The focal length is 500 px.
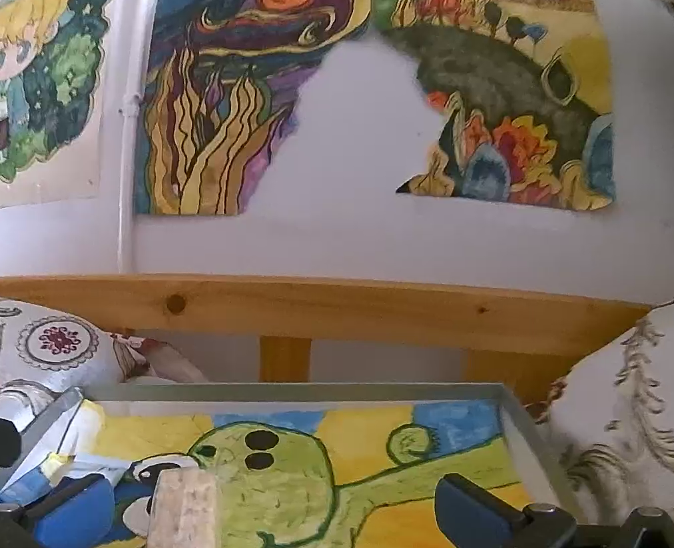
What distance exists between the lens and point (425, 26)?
0.484m

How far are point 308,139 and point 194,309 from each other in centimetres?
20.9

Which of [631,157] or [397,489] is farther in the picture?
[631,157]

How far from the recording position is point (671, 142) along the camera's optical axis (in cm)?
46.2

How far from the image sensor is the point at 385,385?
365 millimetres

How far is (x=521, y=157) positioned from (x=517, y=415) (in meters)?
0.280

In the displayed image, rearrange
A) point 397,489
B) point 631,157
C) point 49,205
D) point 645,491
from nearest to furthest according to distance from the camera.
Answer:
point 645,491 < point 397,489 < point 631,157 < point 49,205

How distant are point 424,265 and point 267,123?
0.219 m

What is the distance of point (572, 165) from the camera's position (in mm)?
479

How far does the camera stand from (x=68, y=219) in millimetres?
538

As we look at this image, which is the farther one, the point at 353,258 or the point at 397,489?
the point at 353,258

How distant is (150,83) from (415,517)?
51.3 cm

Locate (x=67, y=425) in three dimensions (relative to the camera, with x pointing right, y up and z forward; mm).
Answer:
(-208, -112, 332)

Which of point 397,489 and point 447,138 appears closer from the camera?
point 397,489

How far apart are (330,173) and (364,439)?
10.93 inches

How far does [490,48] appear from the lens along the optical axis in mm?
478

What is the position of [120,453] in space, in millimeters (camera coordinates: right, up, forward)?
(-157, -128, 322)

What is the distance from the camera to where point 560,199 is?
0.481 meters

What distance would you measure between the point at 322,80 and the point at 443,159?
0.149 m

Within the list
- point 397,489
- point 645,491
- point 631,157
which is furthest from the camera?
point 631,157

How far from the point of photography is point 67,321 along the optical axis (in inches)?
16.07

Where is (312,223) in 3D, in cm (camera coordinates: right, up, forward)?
(-2.5, 5.2, 51.1)

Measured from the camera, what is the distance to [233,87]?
0.512 meters
